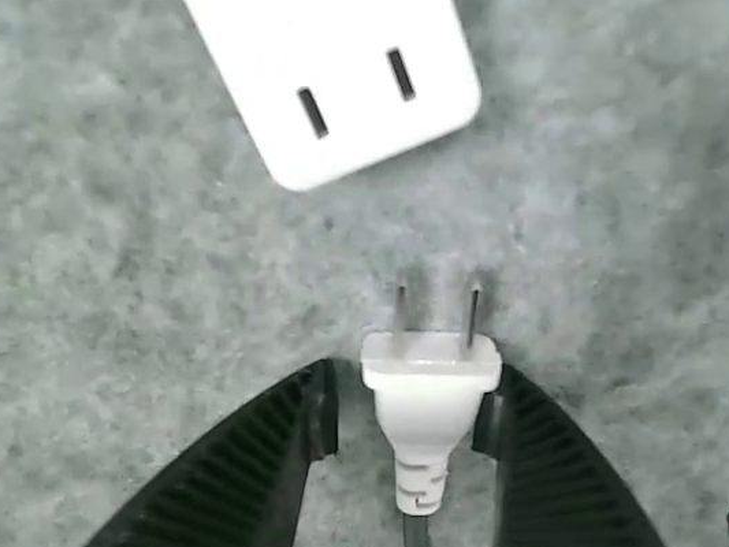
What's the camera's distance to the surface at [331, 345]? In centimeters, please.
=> ~11.6 centimeters
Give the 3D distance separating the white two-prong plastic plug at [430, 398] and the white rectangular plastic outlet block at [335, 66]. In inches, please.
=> ~2.2 inches
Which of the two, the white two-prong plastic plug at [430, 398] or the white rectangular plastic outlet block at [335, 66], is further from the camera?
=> the white two-prong plastic plug
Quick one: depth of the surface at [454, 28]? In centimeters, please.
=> ~7.5 centimeters
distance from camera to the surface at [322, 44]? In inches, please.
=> ~3.0 inches
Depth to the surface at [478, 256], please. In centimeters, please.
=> ~10.7 centimeters
